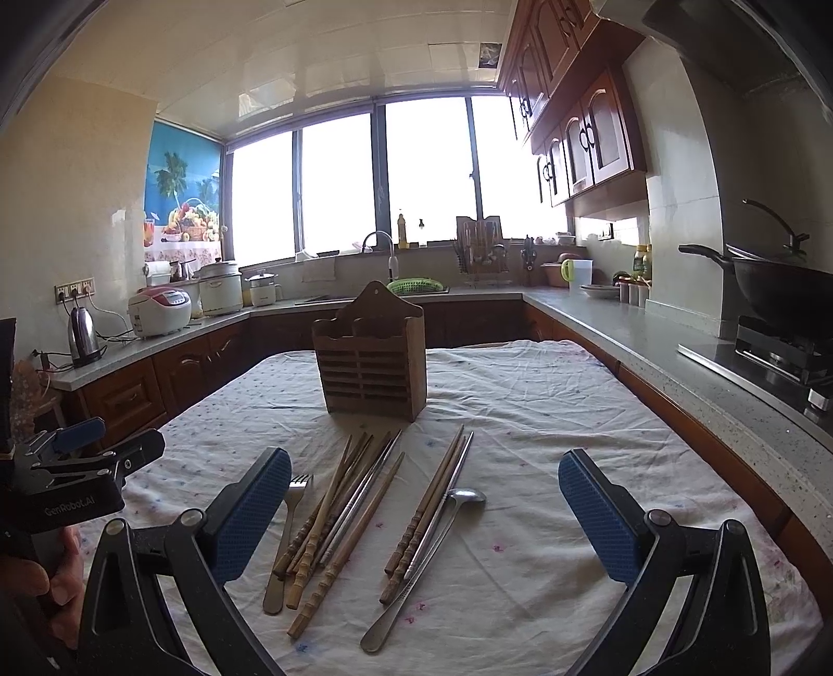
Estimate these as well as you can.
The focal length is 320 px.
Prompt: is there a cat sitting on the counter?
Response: no, there's no cat

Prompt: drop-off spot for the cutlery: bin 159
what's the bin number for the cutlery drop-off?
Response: bin 159

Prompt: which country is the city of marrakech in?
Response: morocco

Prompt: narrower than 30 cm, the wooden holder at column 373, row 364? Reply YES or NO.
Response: YES

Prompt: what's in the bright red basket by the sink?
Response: the basket by the sink is actually green, not red, and i can't make out anything in it.

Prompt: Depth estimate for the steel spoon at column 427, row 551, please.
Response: 21.0 cm

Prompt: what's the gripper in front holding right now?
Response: it isn't holding anything, its jaws are open and empty.

